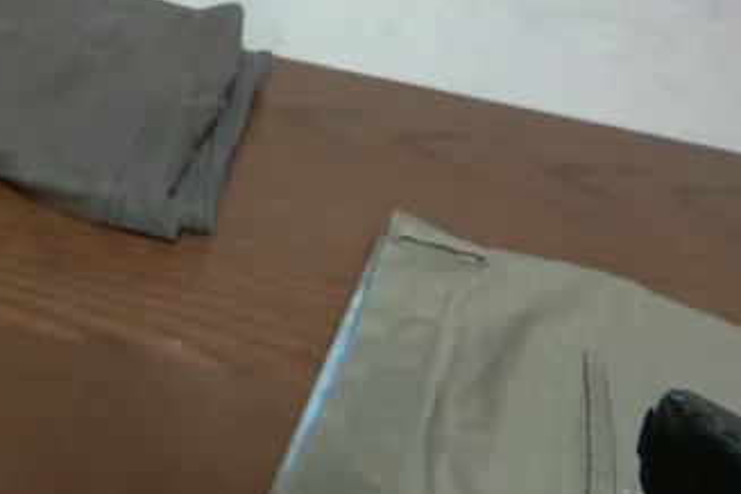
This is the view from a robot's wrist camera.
* **axial distance tip to the light khaki garment at pixel <458, 474>:** 13.9 centimeters
* **alignment offset from the gripper axis to the light khaki garment at pixel <458, 474>:** 6.5 centimeters to the right, then 16.4 centimeters down
